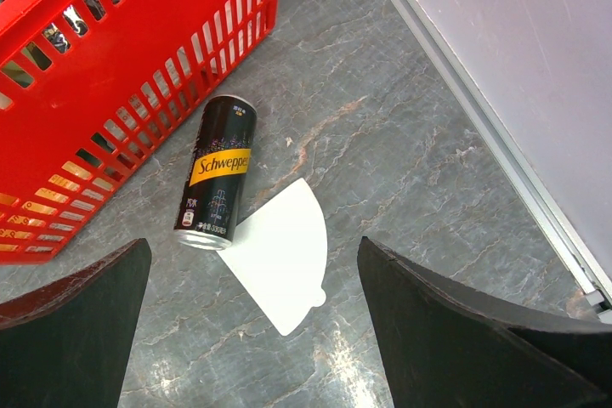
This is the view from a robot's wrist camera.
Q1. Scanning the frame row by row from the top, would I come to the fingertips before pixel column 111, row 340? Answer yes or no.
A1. Yes.

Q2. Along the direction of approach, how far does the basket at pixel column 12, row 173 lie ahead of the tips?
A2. Estimated 4.0 in.

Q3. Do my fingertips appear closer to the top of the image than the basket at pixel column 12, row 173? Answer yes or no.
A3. No.

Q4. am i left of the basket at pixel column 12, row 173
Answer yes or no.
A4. no

